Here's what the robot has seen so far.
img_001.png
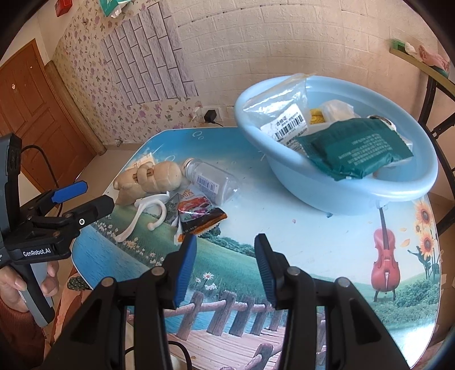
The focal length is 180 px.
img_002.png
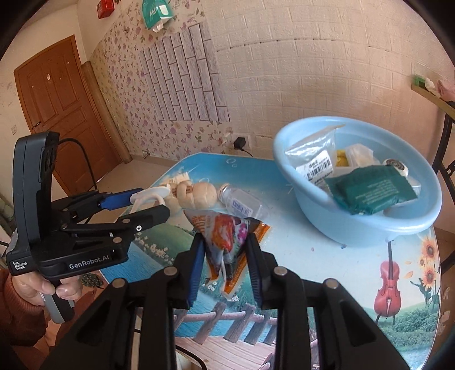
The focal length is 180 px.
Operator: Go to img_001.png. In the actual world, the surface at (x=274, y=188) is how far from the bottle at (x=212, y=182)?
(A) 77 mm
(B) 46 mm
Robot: (A) 77 mm
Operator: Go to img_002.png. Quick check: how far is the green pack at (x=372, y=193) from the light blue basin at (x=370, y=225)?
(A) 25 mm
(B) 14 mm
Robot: (A) 25 mm
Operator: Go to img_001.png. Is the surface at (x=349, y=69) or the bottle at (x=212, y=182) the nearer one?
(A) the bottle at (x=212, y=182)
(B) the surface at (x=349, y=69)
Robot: (A) the bottle at (x=212, y=182)
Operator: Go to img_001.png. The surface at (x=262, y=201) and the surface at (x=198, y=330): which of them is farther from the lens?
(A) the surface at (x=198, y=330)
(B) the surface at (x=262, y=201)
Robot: (B) the surface at (x=262, y=201)
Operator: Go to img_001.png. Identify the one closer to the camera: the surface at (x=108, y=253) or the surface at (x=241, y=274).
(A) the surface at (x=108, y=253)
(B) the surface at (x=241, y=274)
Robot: (B) the surface at (x=241, y=274)
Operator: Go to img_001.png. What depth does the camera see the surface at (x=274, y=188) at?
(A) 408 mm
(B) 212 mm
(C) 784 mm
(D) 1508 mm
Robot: (B) 212 mm
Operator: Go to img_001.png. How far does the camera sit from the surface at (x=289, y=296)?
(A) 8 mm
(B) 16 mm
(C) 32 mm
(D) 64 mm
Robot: (D) 64 mm
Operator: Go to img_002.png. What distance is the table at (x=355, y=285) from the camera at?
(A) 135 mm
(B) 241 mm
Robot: (A) 135 mm
